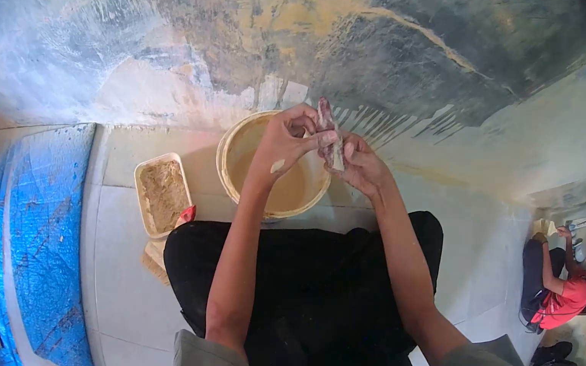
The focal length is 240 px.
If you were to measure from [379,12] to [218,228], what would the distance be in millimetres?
395

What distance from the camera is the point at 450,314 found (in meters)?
0.555

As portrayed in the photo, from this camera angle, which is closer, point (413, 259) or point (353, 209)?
point (413, 259)

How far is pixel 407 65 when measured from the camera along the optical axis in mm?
286

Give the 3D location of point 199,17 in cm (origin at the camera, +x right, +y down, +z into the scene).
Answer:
(-11.7, -21.7, 22.9)

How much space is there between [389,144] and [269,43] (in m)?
0.435

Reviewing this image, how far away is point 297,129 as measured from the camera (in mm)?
347

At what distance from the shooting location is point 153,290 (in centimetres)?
42.4

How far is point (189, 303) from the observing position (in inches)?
13.31

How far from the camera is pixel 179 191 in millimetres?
487

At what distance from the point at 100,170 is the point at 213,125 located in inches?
13.30

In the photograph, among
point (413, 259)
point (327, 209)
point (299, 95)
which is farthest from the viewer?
point (327, 209)

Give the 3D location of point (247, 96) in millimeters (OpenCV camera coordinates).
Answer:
(-84, -162, 413)

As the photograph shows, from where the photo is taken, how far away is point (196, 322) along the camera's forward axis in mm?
335

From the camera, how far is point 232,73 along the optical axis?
35.0 cm

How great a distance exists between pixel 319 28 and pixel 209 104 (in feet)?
0.910

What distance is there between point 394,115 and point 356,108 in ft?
0.266

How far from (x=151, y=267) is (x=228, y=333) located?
29.2cm

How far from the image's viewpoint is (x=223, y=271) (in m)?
0.295

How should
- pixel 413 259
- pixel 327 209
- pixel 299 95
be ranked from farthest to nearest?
pixel 327 209, pixel 299 95, pixel 413 259

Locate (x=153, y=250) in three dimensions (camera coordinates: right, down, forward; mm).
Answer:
(-298, 141, 425)

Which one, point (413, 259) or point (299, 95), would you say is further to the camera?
point (299, 95)
